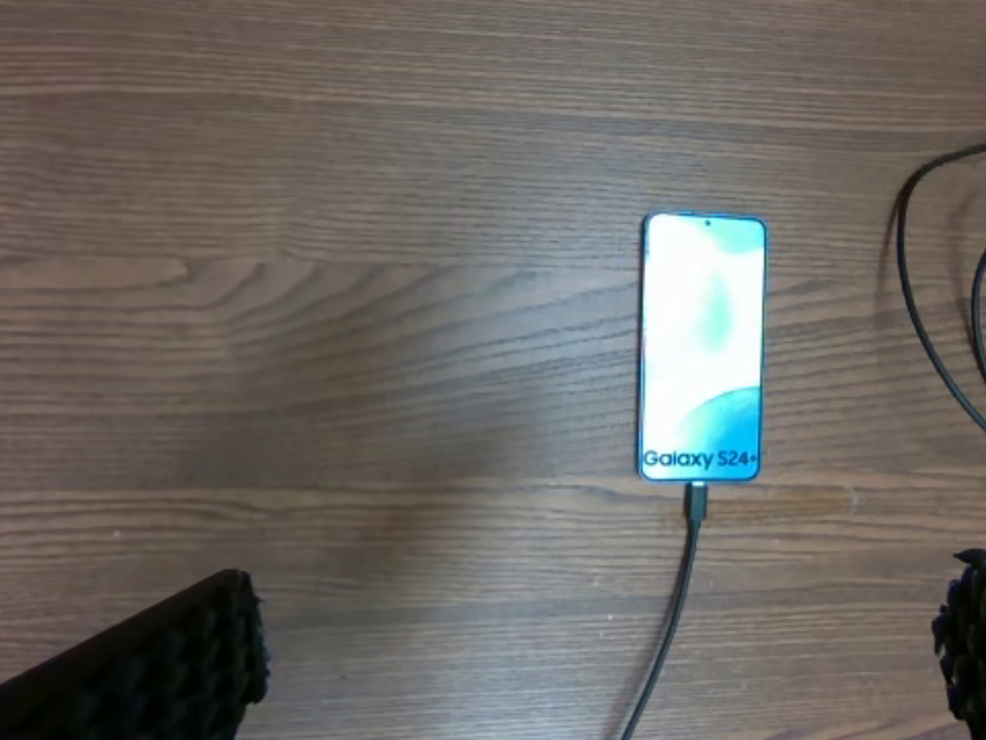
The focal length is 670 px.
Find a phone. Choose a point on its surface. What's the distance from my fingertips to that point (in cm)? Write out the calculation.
Where the fingertips would meet: pixel (576, 607), depth ≈ 9.5 cm
Phone: pixel (707, 247), depth ≈ 39.5 cm
Ahead = object depth − fingertip depth = 39.5 − 9.5 = 30.0 cm
Right of the fingertips ≈ 7.4 cm
Down from the fingertips ≈ -10.7 cm
Distance = √(ahead² + right² + down²) = √(30.0² + 7.4² + (-10.7)²) = 32.7 cm
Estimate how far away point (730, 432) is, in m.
0.399
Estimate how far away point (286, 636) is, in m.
0.365
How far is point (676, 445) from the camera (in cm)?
39.4
